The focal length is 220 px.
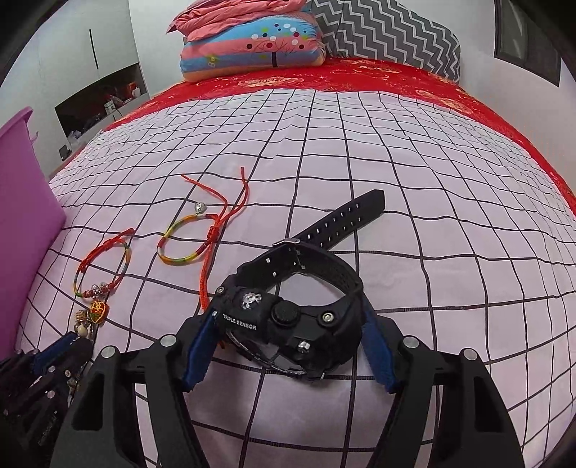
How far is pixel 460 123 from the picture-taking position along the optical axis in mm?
317

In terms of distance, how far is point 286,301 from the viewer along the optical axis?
85 mm

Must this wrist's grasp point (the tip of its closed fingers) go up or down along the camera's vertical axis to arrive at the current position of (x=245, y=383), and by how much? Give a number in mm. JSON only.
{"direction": "down", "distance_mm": 34}

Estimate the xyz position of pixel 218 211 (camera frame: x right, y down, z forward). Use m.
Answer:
(-0.057, -0.028, 0.170)

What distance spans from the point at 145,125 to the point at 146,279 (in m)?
0.465

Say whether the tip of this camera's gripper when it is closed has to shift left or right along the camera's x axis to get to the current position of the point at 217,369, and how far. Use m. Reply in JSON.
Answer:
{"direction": "left", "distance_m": 0.039}

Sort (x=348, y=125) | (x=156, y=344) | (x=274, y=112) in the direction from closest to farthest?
(x=156, y=344)
(x=348, y=125)
(x=274, y=112)

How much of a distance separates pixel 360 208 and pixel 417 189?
0.079m

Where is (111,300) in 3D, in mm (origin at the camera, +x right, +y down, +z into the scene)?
(-135, 42, 124)

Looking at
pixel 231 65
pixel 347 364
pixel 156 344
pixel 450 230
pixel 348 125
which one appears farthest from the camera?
pixel 231 65

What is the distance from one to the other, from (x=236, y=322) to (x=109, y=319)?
0.115 metres

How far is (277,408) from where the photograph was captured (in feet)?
0.283

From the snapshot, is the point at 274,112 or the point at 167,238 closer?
the point at 167,238

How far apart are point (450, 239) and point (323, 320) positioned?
128 mm

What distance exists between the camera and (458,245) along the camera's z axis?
13.1 cm

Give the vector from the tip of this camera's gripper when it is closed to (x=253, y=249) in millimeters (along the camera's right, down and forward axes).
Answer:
(-25, -34, 17)

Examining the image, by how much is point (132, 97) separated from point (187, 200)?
2421 millimetres

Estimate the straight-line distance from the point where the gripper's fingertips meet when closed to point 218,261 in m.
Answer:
0.056

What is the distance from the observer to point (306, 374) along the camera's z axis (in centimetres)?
8.9

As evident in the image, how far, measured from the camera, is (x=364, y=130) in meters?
0.255

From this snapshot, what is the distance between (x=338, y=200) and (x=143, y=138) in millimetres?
394

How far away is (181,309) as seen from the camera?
0.121 m

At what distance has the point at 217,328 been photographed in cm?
9.7

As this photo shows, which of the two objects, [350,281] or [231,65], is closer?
[350,281]

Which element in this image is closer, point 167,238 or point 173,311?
point 173,311

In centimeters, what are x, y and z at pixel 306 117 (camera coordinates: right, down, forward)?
(2.5, -19.0, 28.8)

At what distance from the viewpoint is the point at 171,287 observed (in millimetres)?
129
